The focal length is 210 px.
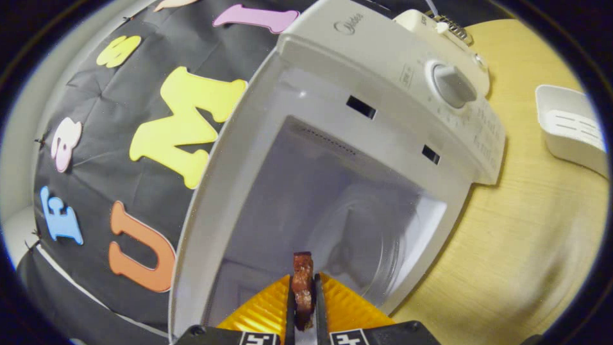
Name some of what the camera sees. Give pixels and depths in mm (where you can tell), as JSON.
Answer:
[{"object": "food", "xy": [302, 289], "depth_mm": 99}, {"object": "glass turntable", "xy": [360, 241]}]

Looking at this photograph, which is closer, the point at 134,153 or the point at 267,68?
the point at 267,68

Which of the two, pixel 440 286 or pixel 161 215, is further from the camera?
pixel 161 215

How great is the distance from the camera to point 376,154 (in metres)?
0.137

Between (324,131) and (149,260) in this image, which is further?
(149,260)

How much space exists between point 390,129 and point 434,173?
0.066 m

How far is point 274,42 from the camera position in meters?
0.518

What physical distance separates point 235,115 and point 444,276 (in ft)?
0.895

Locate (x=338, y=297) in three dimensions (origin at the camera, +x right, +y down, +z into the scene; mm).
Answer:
(19, 76, 91)

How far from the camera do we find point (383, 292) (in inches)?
7.24

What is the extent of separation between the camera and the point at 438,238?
0.601ft

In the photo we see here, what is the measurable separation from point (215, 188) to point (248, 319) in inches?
3.20

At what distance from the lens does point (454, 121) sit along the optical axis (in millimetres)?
122

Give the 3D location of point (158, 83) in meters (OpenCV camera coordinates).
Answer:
(-0.475, -0.354, 0.482)

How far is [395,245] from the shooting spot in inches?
8.14

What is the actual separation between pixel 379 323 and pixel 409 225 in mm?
164

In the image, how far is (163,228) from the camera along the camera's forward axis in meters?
0.431

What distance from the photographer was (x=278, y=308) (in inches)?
3.18
